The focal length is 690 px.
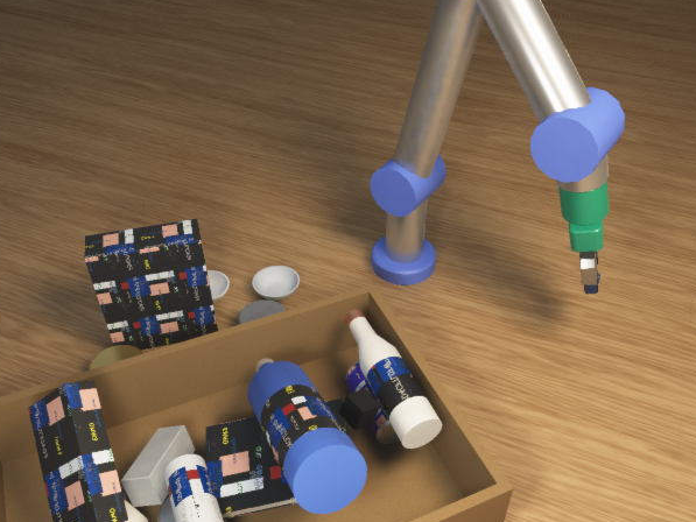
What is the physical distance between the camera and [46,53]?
2.040m

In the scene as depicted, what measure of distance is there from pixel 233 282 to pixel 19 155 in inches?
27.45

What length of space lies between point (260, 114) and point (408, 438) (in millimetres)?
1092

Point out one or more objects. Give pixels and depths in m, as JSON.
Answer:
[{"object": "cube", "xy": [359, 409], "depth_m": 0.923}, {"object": "box", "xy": [152, 283], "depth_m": 1.079}]

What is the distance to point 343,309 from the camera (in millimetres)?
1090

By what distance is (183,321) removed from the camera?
1145mm

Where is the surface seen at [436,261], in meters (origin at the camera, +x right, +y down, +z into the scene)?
(0.172, 0.002, 1.329)

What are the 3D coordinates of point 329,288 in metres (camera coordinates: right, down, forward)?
(-0.034, 0.051, 1.273)

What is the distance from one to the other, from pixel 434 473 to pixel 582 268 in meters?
0.364

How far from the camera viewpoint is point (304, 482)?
76.6 centimetres

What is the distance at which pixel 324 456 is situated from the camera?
0.765 metres

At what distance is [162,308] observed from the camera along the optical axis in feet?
3.660

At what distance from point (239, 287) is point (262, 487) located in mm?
464

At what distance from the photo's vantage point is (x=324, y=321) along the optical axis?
1089mm

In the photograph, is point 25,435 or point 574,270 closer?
point 25,435

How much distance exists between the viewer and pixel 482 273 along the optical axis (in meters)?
1.302
